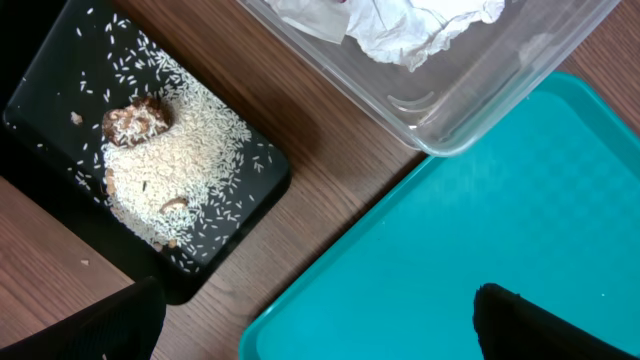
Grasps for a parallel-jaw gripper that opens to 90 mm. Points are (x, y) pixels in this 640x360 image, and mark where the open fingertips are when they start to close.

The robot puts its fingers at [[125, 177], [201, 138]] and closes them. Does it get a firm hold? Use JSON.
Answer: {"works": false, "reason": "misses"}

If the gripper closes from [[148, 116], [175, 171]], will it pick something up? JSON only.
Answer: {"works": false, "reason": "finger_hits_object"}

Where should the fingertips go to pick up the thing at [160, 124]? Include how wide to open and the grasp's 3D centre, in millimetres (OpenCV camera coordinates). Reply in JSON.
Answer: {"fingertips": [[129, 95], [153, 152]], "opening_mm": 56, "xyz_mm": [-168, -53, 303]}

